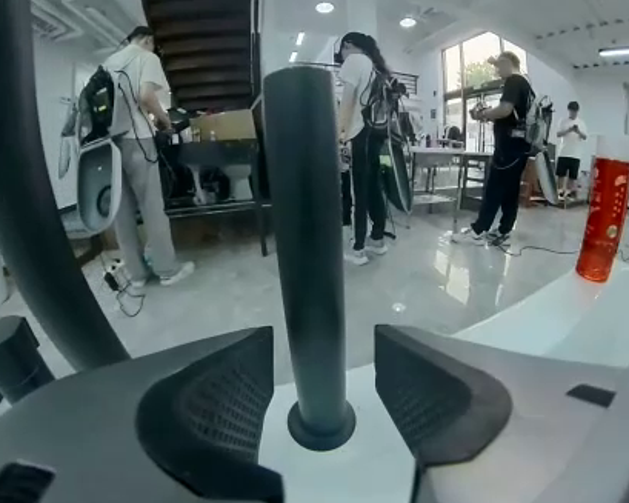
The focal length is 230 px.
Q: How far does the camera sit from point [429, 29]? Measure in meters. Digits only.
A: 2.87
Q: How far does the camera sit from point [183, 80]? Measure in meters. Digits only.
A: 3.04
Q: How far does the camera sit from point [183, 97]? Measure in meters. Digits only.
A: 3.36
